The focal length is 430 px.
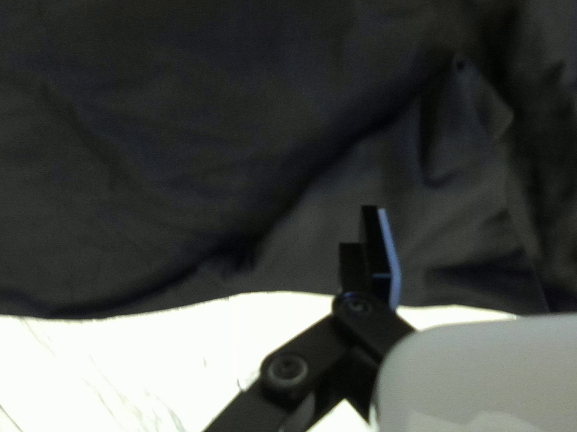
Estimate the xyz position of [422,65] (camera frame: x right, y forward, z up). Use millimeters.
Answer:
(69, 220, 78)

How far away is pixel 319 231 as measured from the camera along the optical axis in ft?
0.816

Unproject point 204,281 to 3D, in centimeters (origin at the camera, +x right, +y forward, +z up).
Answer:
(-5.5, 28.8, -4.3)

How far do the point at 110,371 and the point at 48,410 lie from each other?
0.286 ft

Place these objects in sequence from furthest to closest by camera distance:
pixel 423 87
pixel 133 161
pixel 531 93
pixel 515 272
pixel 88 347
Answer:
1. pixel 88 347
2. pixel 133 161
3. pixel 515 272
4. pixel 423 87
5. pixel 531 93

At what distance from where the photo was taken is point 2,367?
15.11 inches

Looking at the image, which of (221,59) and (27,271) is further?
(27,271)

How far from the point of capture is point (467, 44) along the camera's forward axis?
0.209 meters

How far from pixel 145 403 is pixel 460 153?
314mm

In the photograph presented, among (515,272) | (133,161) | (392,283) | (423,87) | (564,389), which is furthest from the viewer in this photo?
(133,161)

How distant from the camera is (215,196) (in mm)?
275

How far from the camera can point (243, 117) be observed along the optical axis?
0.255 metres

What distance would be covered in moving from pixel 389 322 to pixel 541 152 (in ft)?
0.525

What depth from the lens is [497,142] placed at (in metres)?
0.215

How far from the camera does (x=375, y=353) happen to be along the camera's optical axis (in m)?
0.090

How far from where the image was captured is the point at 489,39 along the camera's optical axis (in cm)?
20.1

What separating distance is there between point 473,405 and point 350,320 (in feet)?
0.123

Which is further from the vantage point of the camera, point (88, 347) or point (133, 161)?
point (88, 347)

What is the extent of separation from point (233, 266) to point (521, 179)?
17.5cm

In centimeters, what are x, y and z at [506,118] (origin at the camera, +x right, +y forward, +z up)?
(10.7, 20.7, 4.8)

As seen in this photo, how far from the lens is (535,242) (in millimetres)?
233

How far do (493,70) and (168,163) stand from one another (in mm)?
191
